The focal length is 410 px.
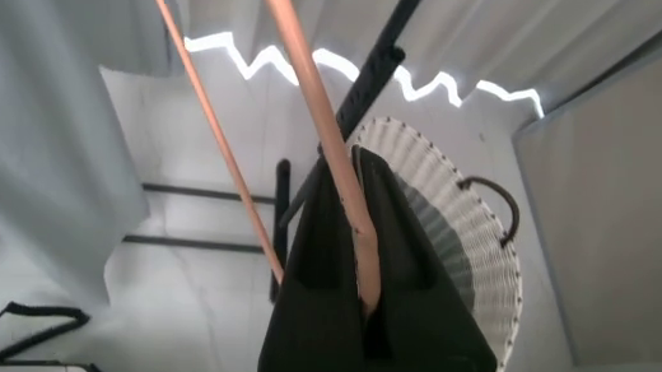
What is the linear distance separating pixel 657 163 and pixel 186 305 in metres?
1.337

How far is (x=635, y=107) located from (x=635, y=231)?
371 millimetres

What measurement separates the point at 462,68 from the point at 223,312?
1157mm

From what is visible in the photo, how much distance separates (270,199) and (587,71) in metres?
1.232

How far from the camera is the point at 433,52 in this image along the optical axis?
1415 mm

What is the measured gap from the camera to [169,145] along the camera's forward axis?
1152 millimetres

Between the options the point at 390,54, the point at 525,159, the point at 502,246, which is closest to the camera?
the point at 390,54

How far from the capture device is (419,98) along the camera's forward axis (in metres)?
1.569

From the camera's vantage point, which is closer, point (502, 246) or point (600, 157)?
point (502, 246)

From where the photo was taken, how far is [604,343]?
123.9 cm

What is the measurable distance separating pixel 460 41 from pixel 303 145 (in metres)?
0.634

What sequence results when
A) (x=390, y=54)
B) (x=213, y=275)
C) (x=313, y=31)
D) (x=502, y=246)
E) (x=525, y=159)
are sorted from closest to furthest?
(x=390, y=54)
(x=502, y=246)
(x=213, y=275)
(x=313, y=31)
(x=525, y=159)

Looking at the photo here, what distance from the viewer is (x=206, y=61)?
4.289 feet

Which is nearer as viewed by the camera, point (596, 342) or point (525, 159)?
point (596, 342)

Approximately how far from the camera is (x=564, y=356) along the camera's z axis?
4.311ft

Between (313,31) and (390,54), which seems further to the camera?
(313,31)

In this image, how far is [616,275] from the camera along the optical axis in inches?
48.36

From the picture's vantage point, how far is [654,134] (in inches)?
46.50

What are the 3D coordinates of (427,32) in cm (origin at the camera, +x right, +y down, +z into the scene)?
(31.1, -50.1, 132.4)

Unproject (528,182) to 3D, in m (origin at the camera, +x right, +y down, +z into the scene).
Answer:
(0.746, -0.013, 1.567)

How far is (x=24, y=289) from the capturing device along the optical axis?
900mm

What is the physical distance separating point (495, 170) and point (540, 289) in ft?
1.449

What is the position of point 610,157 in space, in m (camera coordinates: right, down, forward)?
(0.871, -0.090, 1.293)
